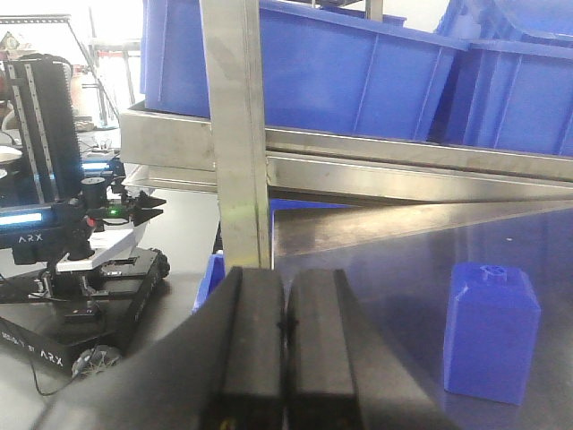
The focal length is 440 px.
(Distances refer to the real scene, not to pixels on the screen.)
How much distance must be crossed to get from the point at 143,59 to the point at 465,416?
558mm

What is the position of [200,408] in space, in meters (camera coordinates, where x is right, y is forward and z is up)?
(-0.010, 0.060, -0.029)

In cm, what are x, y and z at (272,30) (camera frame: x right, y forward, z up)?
(-0.4, 61.8, 22.9)

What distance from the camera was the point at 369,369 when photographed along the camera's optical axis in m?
0.07

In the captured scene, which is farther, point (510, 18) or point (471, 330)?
point (510, 18)

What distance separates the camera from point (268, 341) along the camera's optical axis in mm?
83

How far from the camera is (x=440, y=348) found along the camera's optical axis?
0.33m

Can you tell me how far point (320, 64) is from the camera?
0.64 meters

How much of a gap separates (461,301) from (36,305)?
1.53 metres

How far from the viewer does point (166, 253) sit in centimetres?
207.0

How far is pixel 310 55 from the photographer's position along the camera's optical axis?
0.63m

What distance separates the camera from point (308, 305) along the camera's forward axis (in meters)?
0.09

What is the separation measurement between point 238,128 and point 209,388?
44.9 cm

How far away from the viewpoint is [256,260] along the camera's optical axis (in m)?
0.55

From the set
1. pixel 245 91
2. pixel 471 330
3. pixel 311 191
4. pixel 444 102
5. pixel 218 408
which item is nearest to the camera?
pixel 218 408

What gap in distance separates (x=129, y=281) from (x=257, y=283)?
5.473 feet

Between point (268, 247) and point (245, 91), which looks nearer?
point (245, 91)

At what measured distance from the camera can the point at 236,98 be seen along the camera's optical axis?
489mm

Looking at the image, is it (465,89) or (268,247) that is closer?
(268,247)

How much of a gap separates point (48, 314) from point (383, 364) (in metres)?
1.56

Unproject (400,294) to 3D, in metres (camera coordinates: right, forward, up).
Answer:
(0.112, 0.396, -0.089)

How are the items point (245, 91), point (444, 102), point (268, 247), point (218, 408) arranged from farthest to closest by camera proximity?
point (444, 102)
point (268, 247)
point (245, 91)
point (218, 408)

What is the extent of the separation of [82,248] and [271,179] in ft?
3.47
